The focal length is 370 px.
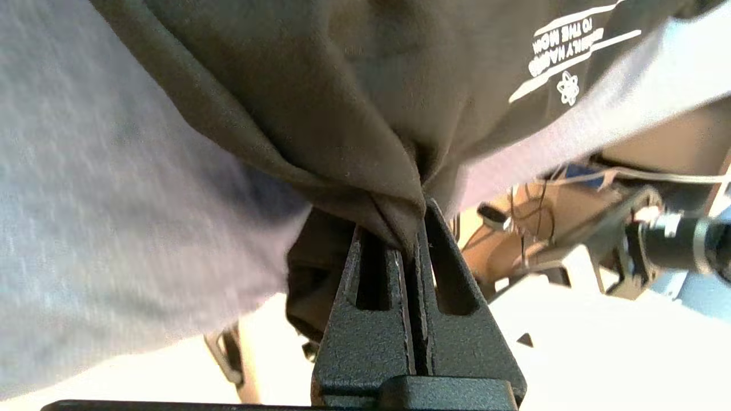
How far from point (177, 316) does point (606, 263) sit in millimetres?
548

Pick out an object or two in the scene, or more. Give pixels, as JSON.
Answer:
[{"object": "black cloth", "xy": [342, 115]}]

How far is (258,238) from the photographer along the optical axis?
183 mm

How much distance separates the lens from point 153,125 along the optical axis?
5.11 inches

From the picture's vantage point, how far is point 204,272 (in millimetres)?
171

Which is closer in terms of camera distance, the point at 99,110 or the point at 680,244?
the point at 99,110

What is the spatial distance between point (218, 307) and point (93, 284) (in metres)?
0.06

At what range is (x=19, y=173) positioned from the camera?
11.4 centimetres

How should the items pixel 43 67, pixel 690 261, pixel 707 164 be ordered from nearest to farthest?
pixel 43 67 < pixel 690 261 < pixel 707 164

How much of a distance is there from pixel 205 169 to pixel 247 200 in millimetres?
26

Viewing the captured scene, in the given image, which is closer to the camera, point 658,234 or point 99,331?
point 99,331

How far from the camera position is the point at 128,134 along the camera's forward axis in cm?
12.6

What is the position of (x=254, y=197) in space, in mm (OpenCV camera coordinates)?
(-52, -7, 172)

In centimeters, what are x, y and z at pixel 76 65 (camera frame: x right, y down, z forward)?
(-8.7, -4.5, 11.0)

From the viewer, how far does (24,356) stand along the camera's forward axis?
13.4 cm

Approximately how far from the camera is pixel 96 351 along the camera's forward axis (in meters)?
0.15

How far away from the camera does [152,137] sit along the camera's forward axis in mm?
132
